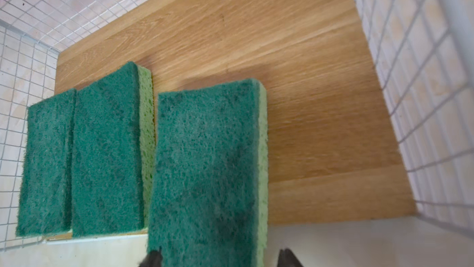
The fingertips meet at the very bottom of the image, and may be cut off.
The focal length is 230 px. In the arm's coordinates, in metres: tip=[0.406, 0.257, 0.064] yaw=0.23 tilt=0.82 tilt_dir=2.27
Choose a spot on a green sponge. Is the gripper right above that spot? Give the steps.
Green sponge: at (207, 227)
Where the gripper would land: (239, 250)
Offset right in the image ≈ -0.019 m
Offset up in the image ≈ 0.010 m
Image right, in the arm's axes = (cos(yaw), sin(yaw)) = (cos(0.23), sin(0.23)) = (0.974, 0.228)
Image up, in the arm's axes = (-sin(yaw), cos(yaw)) = (-0.228, 0.974)
Move = offset right * image right + offset up * image up = -0.019 * (0.974, 0.228) + 0.010 * (-0.228, 0.974) = (-0.021, 0.005) m
Target = tip + move = (0.406, 0.257) + (-0.021, 0.005) = (0.385, 0.262) m
Length of the move = sqrt((-0.021)^2 + 0.005^2) = 0.022 m
Lined up (within 0.02 m)? 0.022 >= 0.02, so no
